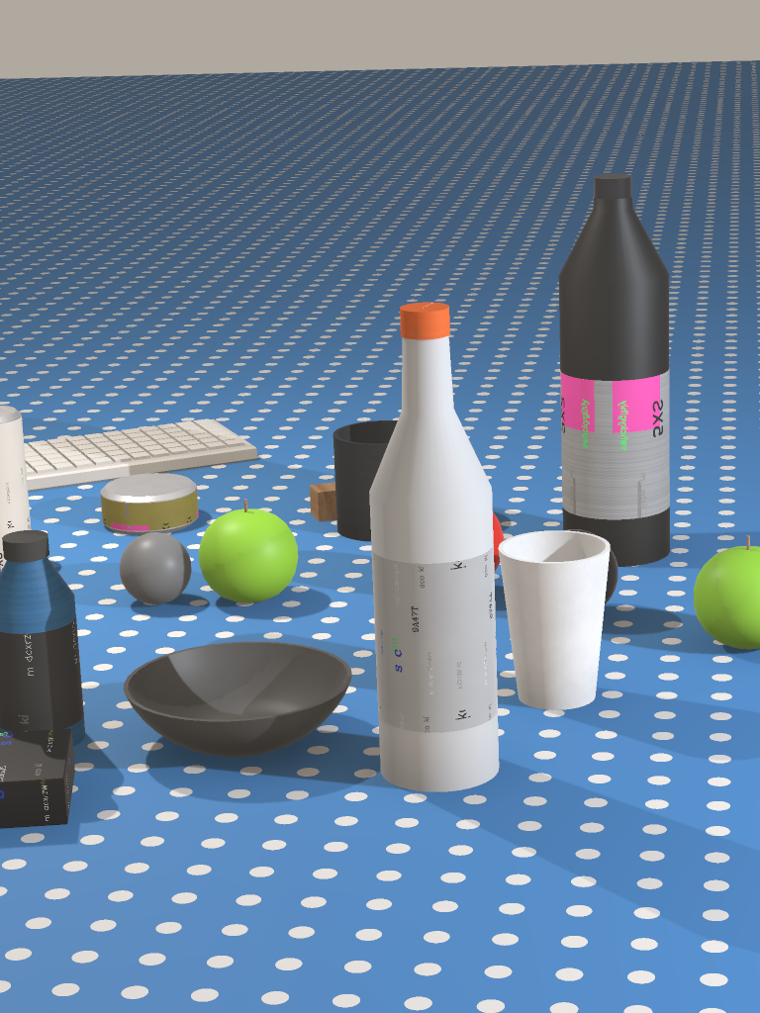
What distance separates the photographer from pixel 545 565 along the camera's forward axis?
5.027 ft

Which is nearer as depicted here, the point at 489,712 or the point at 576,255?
the point at 489,712

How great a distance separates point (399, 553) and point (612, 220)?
0.515m

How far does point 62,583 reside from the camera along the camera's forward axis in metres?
1.525

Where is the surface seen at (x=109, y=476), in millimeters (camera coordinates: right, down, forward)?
(-257, -29, 2190)

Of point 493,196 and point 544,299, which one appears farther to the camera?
point 493,196

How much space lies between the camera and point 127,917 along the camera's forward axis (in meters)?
1.290

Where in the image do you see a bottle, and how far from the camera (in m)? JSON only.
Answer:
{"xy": [616, 381], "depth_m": 1.830}

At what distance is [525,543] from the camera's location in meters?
1.597

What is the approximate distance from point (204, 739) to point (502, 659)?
11.15 inches

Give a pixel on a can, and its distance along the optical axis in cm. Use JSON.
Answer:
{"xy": [149, 504], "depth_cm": 200.0}

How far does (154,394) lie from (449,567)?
1.177m

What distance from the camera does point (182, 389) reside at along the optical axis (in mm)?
2552

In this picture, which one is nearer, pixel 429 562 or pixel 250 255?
pixel 429 562

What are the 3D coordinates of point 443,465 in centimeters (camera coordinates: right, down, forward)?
(3.9, -2.5, 139.7)

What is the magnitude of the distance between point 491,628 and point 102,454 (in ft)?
2.824

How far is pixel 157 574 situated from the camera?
1794 millimetres

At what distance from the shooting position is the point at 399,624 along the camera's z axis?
1421mm

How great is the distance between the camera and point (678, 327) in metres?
2.766
